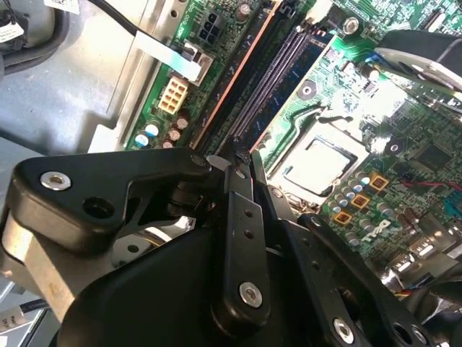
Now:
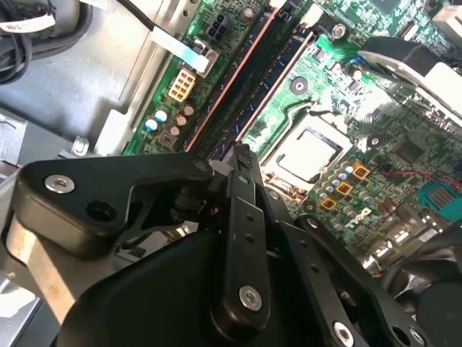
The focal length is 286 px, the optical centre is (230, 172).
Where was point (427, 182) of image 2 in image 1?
[454, 190]
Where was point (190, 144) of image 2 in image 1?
hidden
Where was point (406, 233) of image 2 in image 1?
[431, 246]
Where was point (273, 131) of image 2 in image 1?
[279, 141]
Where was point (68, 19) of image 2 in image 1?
[43, 27]
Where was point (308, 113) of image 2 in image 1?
[317, 120]
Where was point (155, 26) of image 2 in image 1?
[138, 31]
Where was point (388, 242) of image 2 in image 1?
[409, 255]
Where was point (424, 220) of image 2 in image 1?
[450, 232]
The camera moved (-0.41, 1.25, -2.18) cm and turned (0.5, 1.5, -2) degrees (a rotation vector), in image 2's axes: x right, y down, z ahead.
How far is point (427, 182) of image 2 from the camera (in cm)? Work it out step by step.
In image 1: (454, 190)
Lens distortion: small
Without the rotation = (454, 190) rotated by (-0.5, -1.5, 2) degrees = (442, 200)
Disparity in y = 200 − 182 = 18 px
Pixels from centre = 200 − 172 = 28 px
Depth = (focal length × move down − pixels from centre × move ahead) ÷ disparity = (286 × 1.25 − 28 × (-2.18)) ÷ 18 = (357.5 − (-61.04)) ÷ 18 = 418.54 ÷ 18 = 23.3 cm
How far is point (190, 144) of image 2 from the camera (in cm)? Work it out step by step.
In image 1: hidden, so can't triangulate
Depth ≈ 19.3 cm
